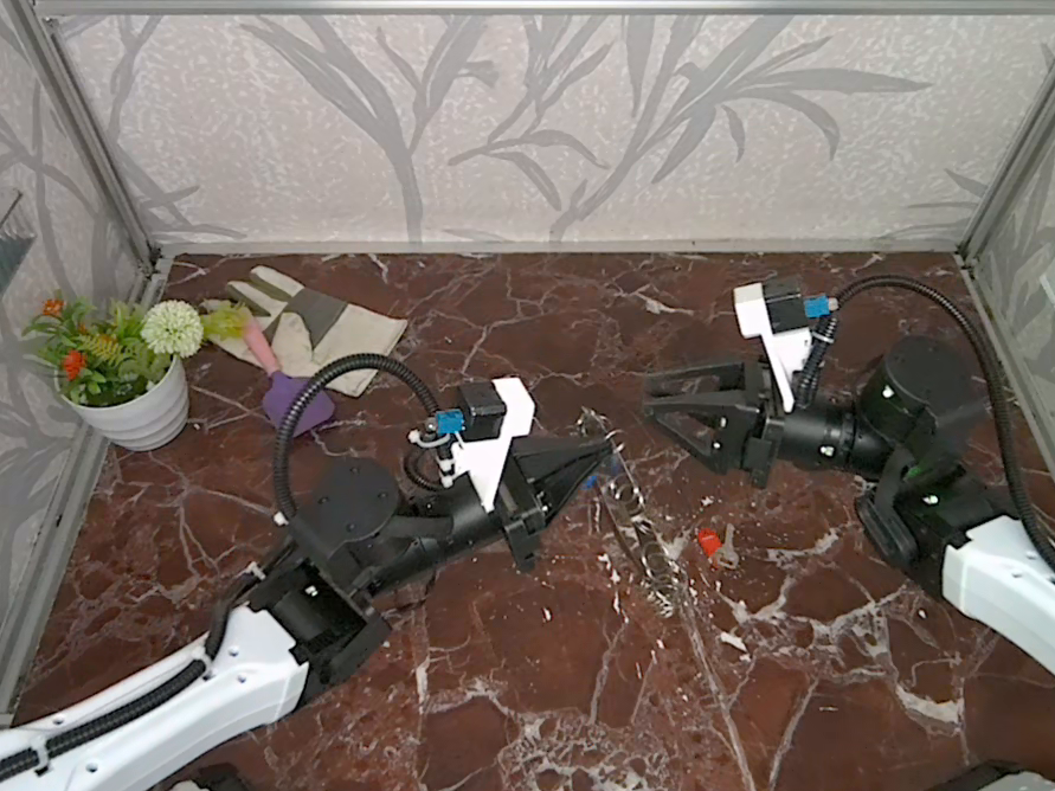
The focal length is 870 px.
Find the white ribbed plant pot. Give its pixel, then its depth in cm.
(147, 422), 97.6 cm
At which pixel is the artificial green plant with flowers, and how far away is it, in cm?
(109, 353), 88.4 cm
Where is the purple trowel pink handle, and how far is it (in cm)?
(282, 391), 108.5 cm
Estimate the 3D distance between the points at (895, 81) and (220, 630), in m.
0.985
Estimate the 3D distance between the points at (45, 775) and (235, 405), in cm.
65.1
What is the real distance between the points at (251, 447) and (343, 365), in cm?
56.2
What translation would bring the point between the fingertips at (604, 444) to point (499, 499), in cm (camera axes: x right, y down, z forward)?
-7.9, 3.0, -5.6
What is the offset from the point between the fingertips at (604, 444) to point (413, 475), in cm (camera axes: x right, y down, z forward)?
-14.0, 1.6, -4.4
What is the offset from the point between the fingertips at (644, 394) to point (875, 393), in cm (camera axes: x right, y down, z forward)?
14.8, -0.7, -8.3
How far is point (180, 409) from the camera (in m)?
1.013
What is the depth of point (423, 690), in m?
0.855
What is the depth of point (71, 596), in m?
0.918
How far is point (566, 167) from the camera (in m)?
1.190
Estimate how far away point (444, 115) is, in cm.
112.2
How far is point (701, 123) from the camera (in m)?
1.140
